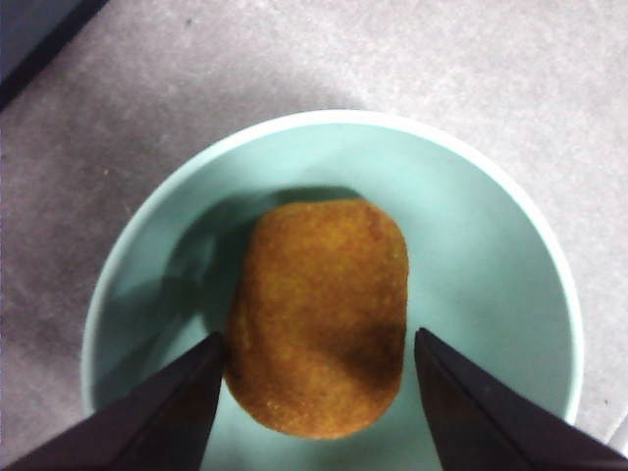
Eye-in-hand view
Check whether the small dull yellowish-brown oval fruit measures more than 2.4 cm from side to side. yes
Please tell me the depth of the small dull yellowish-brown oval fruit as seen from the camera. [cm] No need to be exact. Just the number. 11
